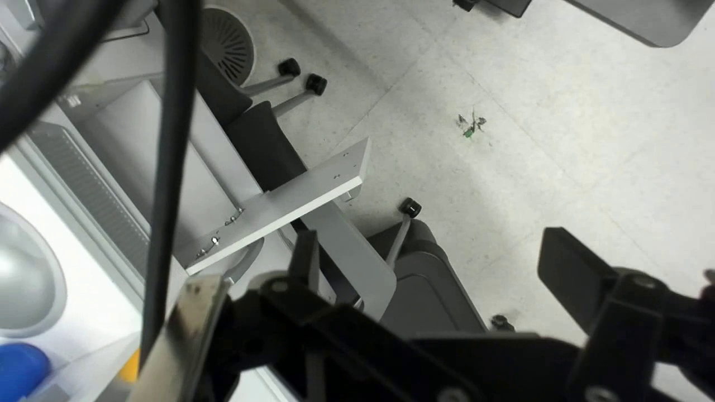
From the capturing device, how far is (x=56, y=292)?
385mm

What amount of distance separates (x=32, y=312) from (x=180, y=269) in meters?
0.138

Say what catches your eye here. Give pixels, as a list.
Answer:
- cable (169,168)

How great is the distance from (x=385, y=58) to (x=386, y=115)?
155 millimetres

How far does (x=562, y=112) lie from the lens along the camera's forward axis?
1117mm

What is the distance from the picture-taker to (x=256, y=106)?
0.783 m

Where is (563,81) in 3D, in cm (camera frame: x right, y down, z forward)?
(54.8, -31.8, 108.7)

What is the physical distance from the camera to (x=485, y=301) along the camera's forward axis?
1.376m

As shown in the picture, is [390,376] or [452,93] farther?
[452,93]

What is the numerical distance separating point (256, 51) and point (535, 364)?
1211 mm

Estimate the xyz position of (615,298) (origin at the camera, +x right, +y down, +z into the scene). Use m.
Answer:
(0.067, 0.025, 0.105)

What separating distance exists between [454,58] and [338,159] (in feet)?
2.295

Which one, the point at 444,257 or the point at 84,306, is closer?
the point at 84,306

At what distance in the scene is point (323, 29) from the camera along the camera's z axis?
1.127 metres

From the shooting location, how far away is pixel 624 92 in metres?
1.075

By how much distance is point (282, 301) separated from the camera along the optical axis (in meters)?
0.109

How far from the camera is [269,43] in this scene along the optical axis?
1161 mm

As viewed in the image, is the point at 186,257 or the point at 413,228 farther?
the point at 413,228
